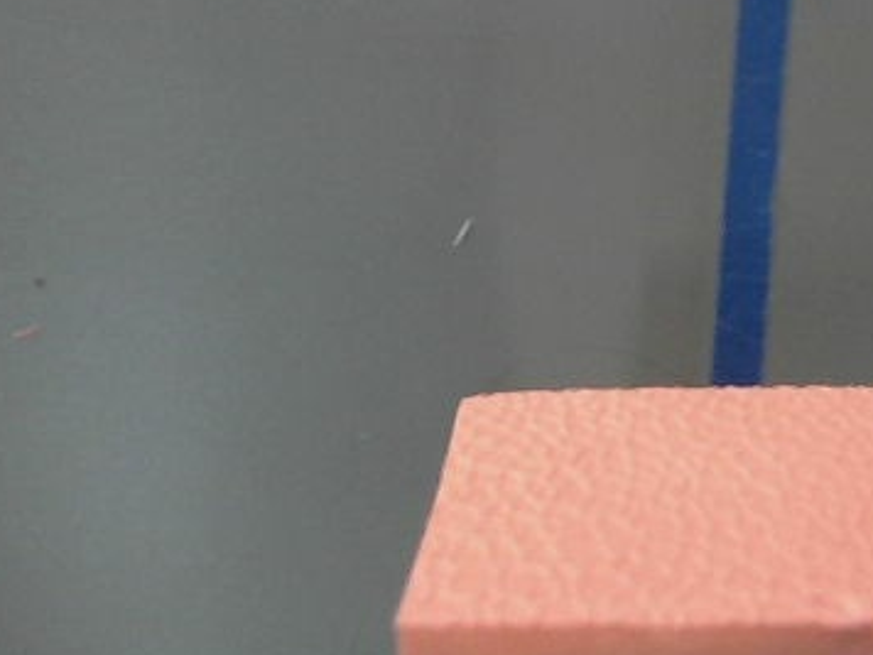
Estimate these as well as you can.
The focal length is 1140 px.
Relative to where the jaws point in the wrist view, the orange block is 2.9 centimetres up.
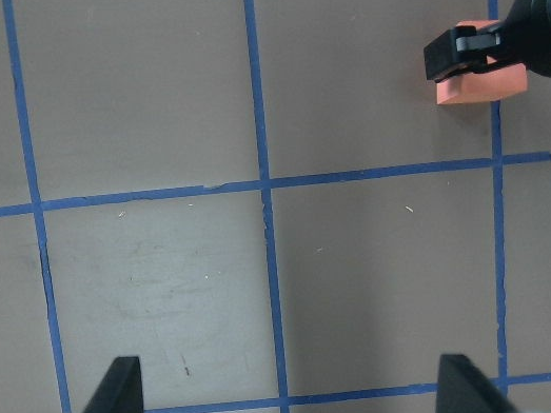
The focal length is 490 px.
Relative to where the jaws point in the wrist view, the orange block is 12.0 centimetres up.
